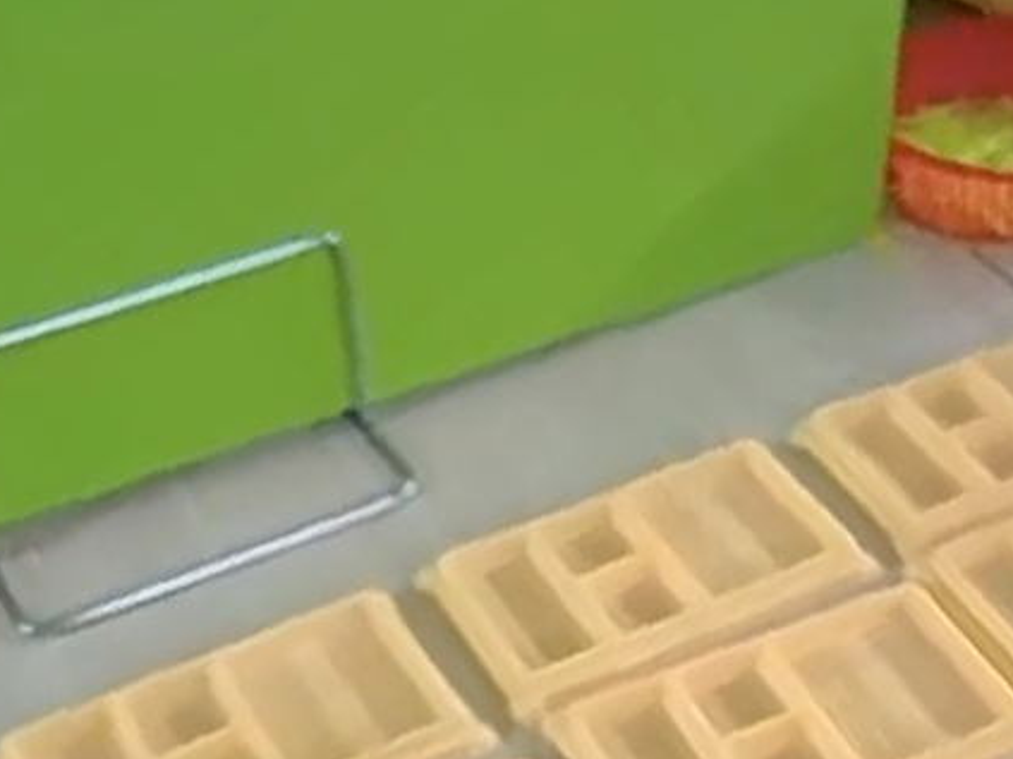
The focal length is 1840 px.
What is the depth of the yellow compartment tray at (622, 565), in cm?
62.5
